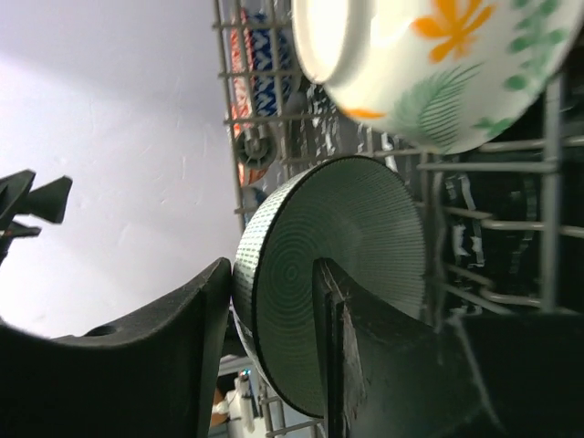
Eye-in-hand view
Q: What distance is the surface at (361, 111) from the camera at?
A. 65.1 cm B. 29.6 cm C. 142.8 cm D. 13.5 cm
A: D
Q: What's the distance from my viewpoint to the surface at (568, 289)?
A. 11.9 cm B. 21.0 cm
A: A
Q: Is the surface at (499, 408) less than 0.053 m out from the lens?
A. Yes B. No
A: A
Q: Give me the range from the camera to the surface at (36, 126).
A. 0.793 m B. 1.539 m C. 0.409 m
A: A
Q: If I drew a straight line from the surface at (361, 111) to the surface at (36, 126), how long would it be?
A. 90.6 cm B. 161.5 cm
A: A
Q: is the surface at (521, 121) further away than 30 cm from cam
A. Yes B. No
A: B
